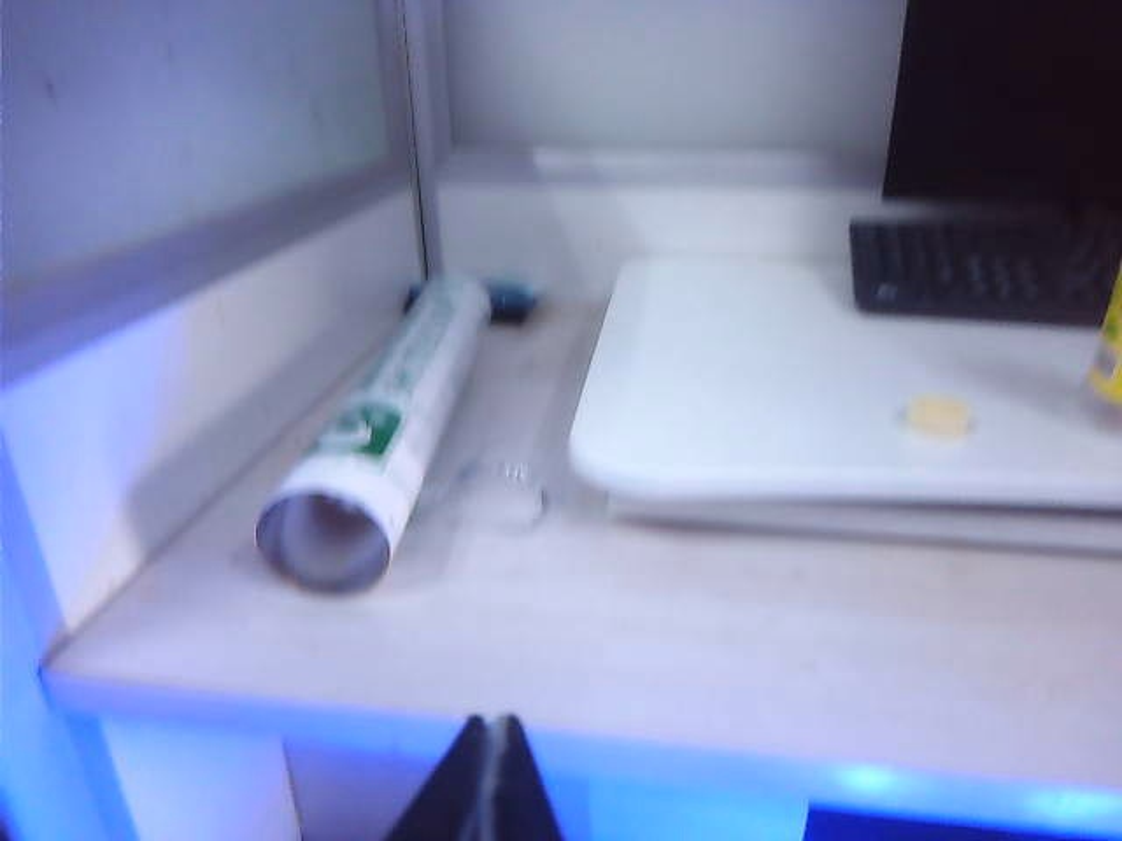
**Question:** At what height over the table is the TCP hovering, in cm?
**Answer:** 18.9 cm.

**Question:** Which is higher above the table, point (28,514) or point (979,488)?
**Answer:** Point (28,514).

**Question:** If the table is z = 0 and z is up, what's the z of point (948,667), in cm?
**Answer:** 0.0 cm.

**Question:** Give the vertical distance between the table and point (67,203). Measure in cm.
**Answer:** 19.2 cm.

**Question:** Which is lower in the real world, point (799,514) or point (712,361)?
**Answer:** Point (799,514).

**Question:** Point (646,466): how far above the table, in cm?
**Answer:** 5.5 cm.

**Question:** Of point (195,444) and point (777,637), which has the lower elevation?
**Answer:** Point (777,637).

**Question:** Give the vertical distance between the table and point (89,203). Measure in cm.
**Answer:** 18.9 cm.

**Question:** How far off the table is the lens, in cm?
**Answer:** 26.5 cm.

